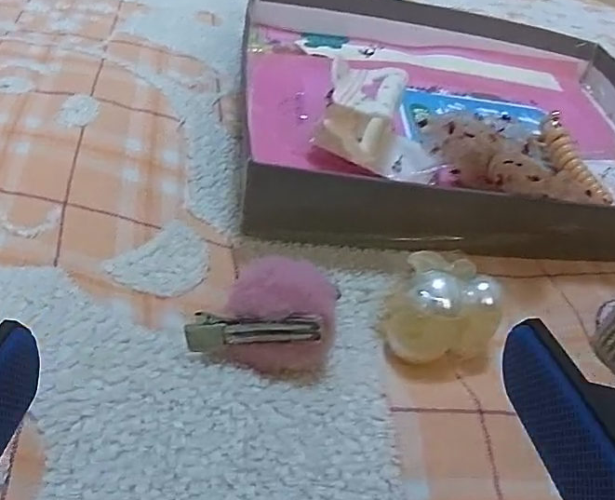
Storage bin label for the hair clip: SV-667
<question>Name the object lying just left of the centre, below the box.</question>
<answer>It is a hair clip with a fuzzy pink pompom.</answer>
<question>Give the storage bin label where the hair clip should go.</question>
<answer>SV-667</answer>
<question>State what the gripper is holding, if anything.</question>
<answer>Nothing</answer>
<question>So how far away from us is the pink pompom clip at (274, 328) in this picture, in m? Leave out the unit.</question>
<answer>0.187</answer>
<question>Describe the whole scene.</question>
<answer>An open, shallow box with a dark rim sits on an orange plaid and fluffy white fabric, holding a white claw clip and other small accessories. In front of it lie a fuzzy pink ball with a metal clip and a pearly, pale yellow hair accessory. Two dark blue gripper fingers show at the left and right edges.</answer>
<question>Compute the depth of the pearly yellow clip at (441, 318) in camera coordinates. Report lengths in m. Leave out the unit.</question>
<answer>0.199</answer>
